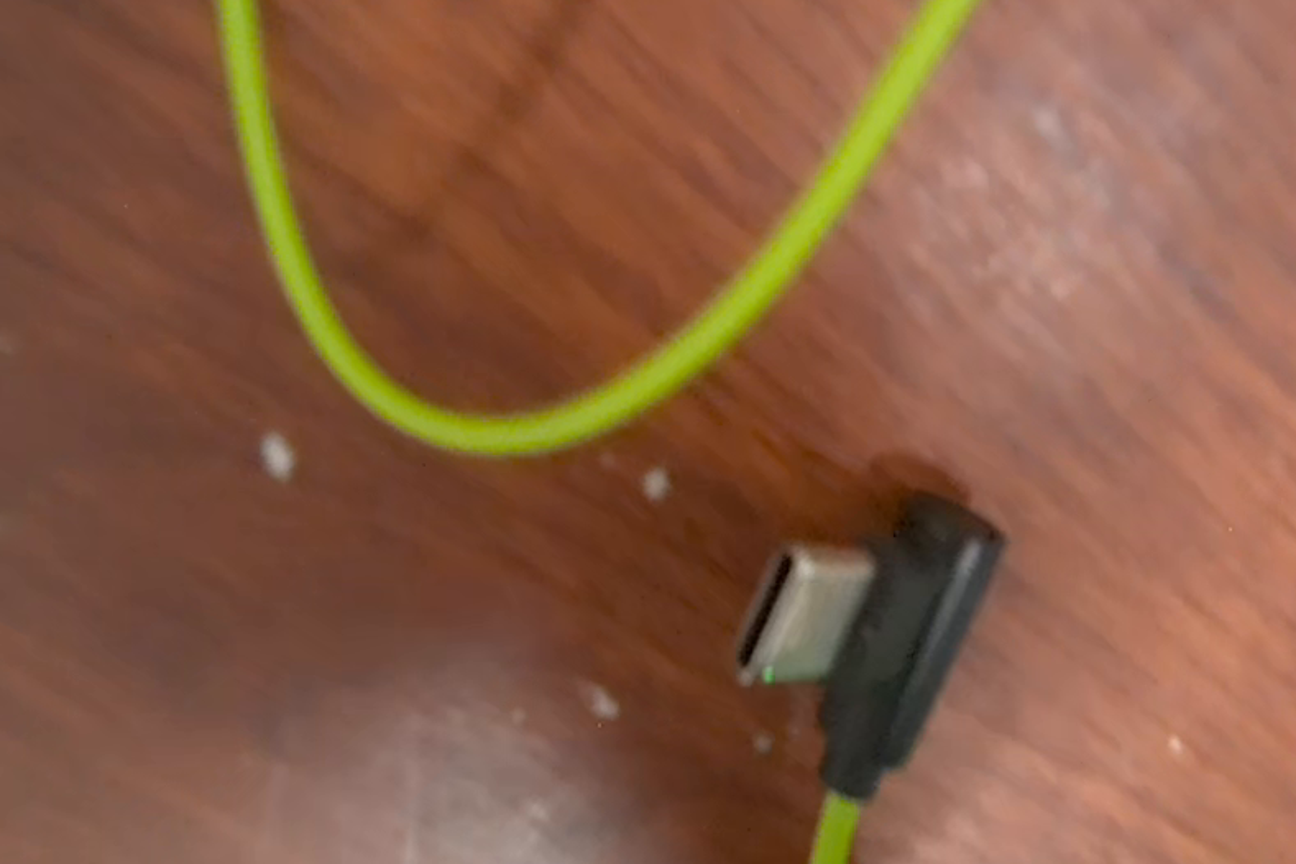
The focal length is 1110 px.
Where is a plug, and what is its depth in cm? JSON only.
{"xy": [861, 615], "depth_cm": 7.6}
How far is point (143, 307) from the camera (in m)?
0.065
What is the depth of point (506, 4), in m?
0.061
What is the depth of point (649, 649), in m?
0.079
